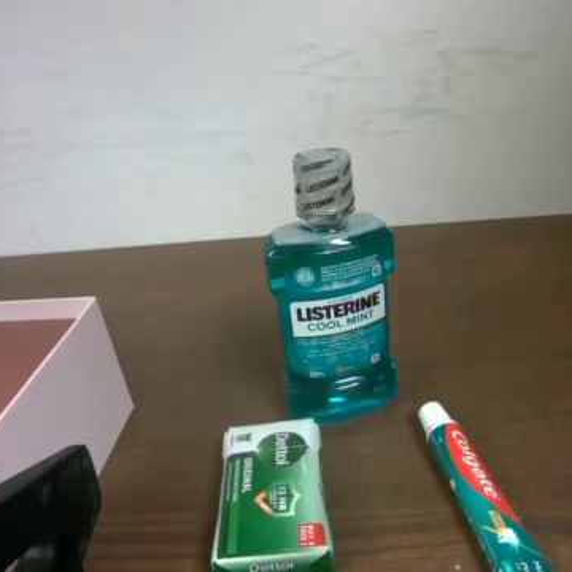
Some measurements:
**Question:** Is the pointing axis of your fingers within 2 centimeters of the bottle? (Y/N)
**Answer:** N.

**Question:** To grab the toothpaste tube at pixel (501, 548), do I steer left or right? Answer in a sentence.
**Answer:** The toothpaste tube at pixel (501, 548) lies to the gripper's right.

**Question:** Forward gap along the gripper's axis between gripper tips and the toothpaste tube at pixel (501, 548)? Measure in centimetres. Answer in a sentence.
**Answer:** Moving straight along its axis, the tool tip reaches the level of the toothpaste tube at pixel (501, 548) after 10.0 centimeters.

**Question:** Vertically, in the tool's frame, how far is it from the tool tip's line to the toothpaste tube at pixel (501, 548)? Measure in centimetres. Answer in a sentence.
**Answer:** From the hand camera's perspective, the toothpaste tube at pixel (501, 548) is offset from the gripper centerline by 14.7 centimeters down.

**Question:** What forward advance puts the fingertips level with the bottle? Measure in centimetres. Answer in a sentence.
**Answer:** For the fingertips to be even with the bottle, the arm must advance 19.6 centimeters.

